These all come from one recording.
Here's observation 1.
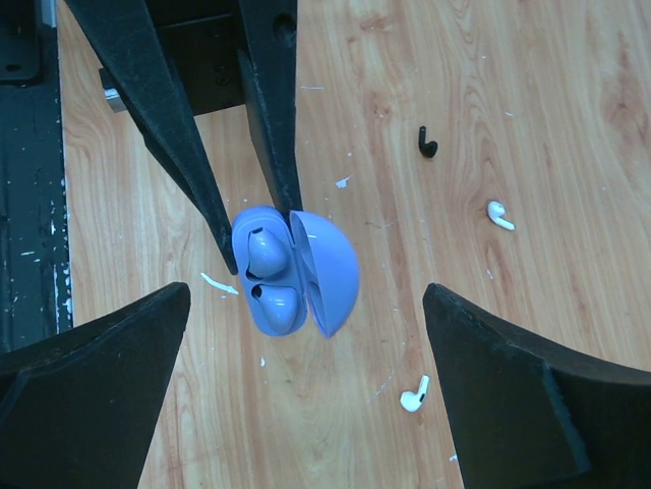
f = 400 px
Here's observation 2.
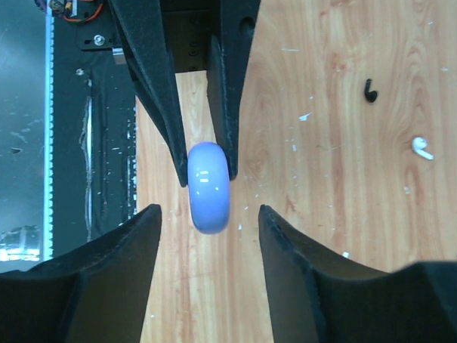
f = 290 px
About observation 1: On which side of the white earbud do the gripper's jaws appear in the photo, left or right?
left

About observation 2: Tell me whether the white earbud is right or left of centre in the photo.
right

